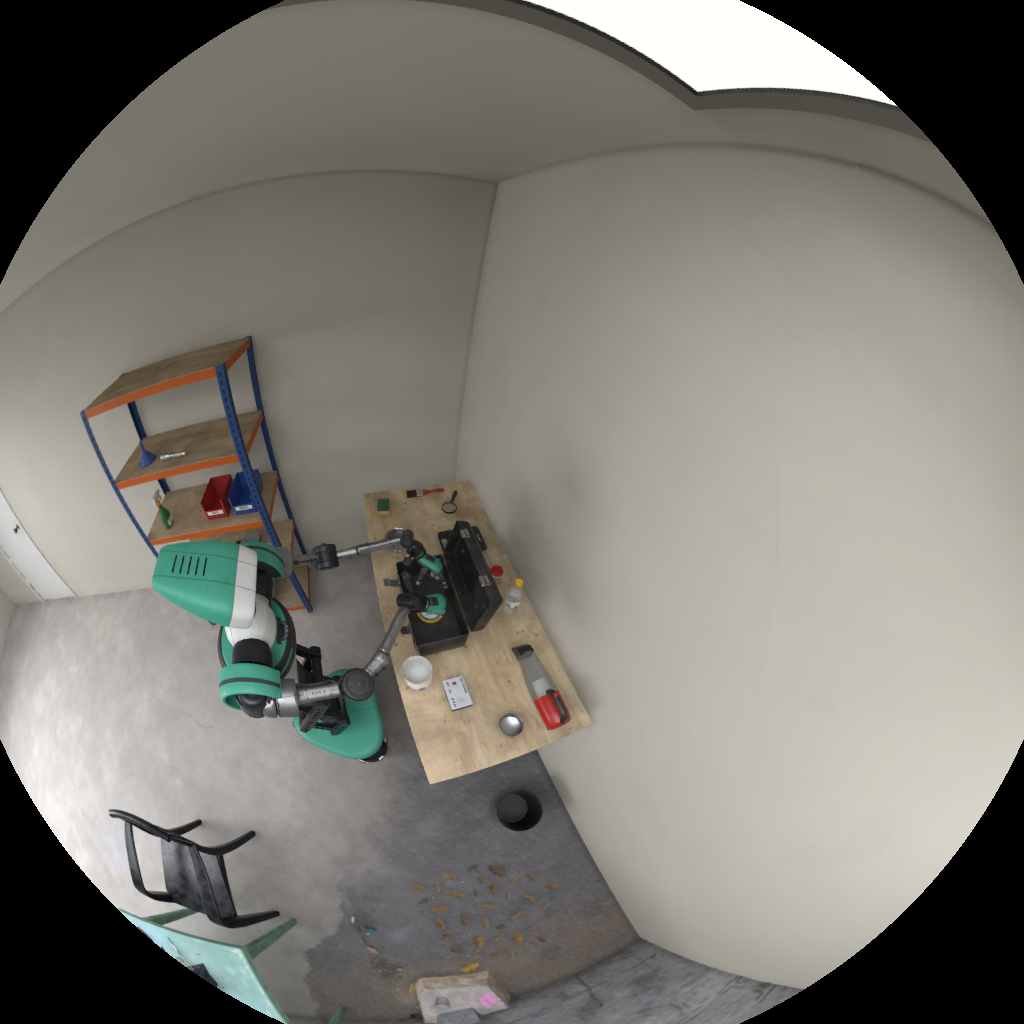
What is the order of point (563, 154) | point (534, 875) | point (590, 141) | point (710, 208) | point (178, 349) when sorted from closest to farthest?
point (710, 208) < point (590, 141) < point (563, 154) < point (178, 349) < point (534, 875)

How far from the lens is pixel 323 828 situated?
3.504 feet

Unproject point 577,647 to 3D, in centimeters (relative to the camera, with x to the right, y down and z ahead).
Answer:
(24.3, 50.2, 116.6)

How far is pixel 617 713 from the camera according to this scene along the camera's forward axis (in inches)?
38.05

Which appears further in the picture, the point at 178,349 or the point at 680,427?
the point at 178,349

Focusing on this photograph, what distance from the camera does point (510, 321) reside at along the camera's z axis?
1.267 m

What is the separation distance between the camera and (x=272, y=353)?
128.5 cm

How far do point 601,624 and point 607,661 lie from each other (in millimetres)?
132

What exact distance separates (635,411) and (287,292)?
5.348 feet

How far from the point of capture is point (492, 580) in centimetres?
115.8

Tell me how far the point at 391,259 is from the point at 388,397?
78.2 centimetres

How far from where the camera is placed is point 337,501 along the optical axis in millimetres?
2095

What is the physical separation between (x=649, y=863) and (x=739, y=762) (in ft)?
2.932

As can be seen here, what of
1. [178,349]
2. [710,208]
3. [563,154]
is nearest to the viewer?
[710,208]

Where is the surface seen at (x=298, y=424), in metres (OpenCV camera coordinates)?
(-1.219, -0.500, 1.618)

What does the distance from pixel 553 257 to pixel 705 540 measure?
0.997m

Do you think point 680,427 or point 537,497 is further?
point 537,497

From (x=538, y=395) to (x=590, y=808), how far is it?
190.7 centimetres

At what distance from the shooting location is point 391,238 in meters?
1.157

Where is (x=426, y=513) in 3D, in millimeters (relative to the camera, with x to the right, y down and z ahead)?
(-459, 8, 1774)

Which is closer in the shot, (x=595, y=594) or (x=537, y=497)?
(x=595, y=594)

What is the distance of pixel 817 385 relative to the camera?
0.353m

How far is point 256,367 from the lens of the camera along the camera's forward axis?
1286mm
